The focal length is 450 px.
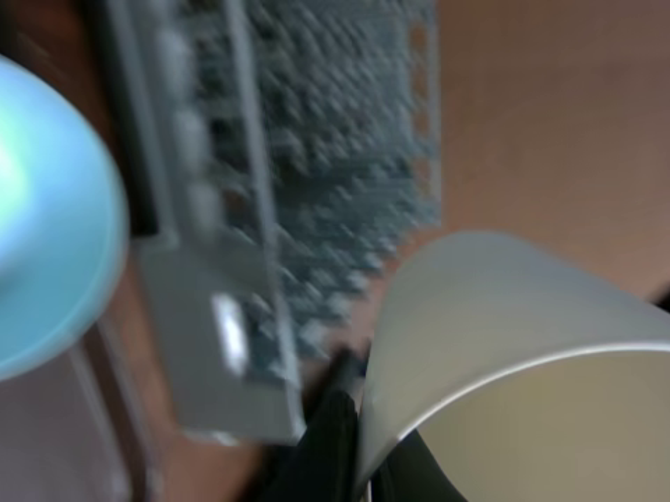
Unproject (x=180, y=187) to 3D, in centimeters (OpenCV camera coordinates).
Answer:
(-8.8, -3.6, 26.3)

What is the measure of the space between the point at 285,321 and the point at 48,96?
0.165 m

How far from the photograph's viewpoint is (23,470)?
0.237m

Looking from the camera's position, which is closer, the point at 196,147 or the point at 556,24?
the point at 196,147

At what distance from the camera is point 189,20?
231 millimetres

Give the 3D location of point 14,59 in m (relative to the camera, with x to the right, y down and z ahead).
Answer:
(-0.153, -0.092, 0.221)

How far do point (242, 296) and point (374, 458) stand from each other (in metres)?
0.220

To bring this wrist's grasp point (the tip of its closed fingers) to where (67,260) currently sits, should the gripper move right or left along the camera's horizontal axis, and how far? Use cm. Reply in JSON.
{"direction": "left", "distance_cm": 12.7}

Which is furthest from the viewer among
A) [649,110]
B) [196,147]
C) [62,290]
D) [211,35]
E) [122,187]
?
[649,110]

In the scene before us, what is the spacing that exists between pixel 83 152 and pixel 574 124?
0.726 m

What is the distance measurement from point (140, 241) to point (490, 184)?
65.7cm

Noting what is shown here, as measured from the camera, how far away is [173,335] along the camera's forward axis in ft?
1.005

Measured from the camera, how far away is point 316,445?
2.65 inches

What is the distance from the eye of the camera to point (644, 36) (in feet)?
2.084

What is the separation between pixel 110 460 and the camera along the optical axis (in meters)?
0.288

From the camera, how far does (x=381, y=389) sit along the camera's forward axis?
3.21 inches

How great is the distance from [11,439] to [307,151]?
33.2 cm

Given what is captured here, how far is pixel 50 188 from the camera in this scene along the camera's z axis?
21.5cm

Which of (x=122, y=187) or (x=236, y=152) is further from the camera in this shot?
(x=122, y=187)

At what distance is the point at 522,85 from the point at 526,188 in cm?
17.2

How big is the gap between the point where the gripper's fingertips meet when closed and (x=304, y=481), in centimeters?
3.8

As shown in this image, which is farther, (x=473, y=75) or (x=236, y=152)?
(x=473, y=75)

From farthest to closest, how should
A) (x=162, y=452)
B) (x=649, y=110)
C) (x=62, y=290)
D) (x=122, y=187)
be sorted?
(x=649, y=110)
(x=162, y=452)
(x=122, y=187)
(x=62, y=290)

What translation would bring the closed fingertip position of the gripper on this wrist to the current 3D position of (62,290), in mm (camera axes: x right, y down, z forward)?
(-125, -16, 112)

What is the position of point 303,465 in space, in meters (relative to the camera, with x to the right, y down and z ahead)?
(-0.004, 0.029, 0.062)

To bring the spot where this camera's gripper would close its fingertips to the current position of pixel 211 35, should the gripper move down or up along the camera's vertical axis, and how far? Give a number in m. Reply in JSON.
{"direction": "up", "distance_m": 0.141}

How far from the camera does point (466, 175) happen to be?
2.644 ft
